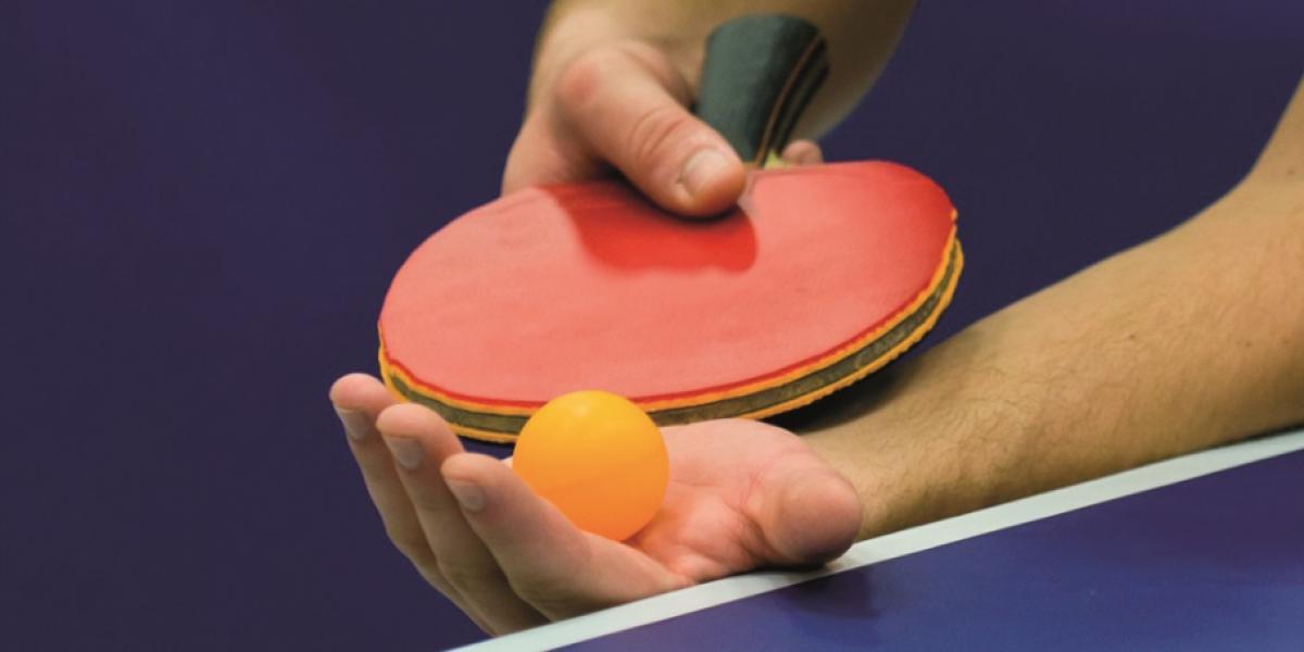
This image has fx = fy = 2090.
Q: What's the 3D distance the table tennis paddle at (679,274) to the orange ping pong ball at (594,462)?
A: 12.5 cm.
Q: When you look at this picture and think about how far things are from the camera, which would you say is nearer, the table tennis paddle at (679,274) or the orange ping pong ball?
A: The orange ping pong ball.
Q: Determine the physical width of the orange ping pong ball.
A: 3.8 cm.
